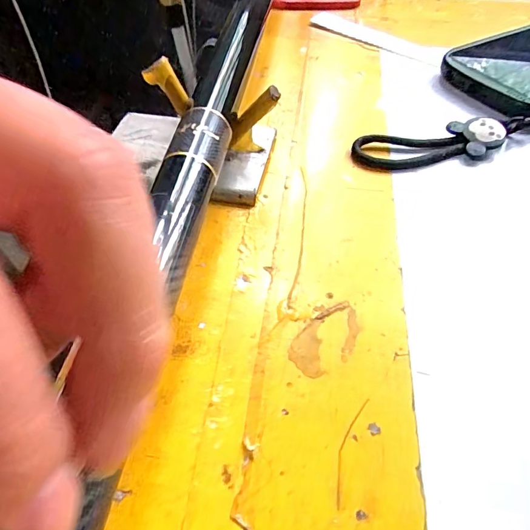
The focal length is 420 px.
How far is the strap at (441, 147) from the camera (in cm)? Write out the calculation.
Opposite edges: (351, 157), (508, 132)
Real size ≈ 8.0 cm
Size in the image = √((508 - 351)² + (157 - 132)²) = 159 px
Distance = focal length · real size / size in the image = 420 · 8.0 / 159 = 21.1 cm
